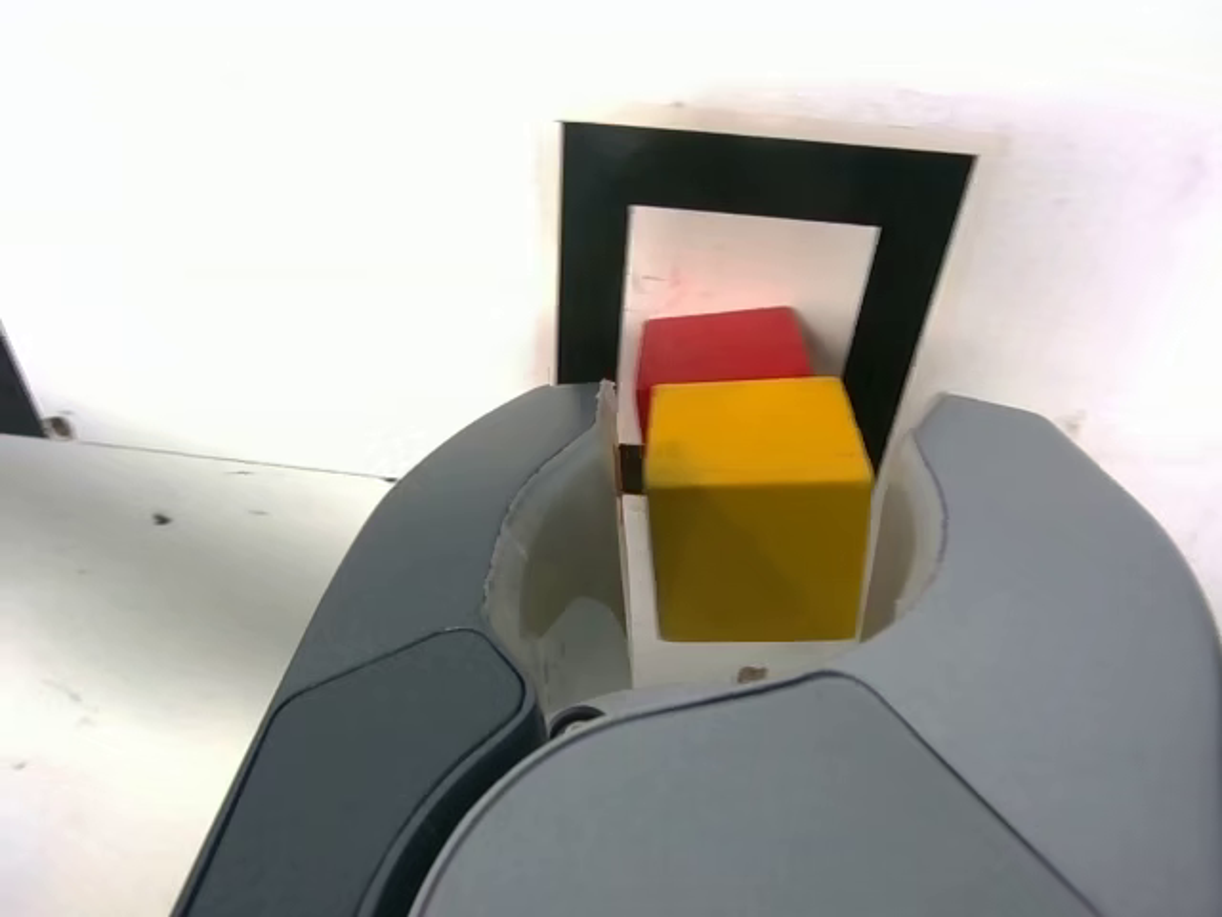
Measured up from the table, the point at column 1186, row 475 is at 0 millimetres.
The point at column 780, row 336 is 16 millimetres above the table.
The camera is 190 millimetres above the table.
